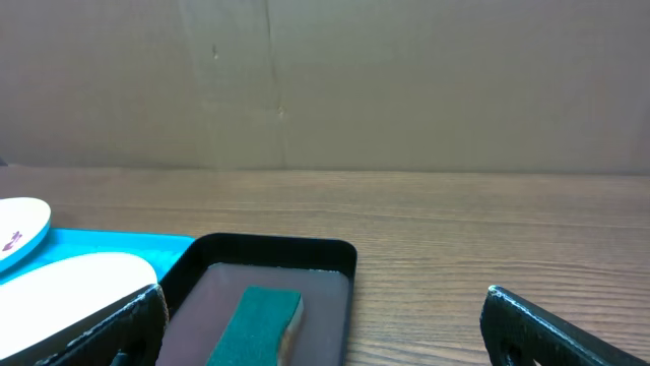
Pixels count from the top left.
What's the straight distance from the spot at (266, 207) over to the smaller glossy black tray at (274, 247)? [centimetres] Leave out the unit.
15.2
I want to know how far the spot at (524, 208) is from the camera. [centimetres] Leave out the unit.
47.8
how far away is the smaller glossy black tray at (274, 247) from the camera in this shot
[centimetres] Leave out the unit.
37.7
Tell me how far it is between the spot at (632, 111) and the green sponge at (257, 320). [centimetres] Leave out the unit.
63.1
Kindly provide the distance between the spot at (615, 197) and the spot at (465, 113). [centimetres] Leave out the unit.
25.3
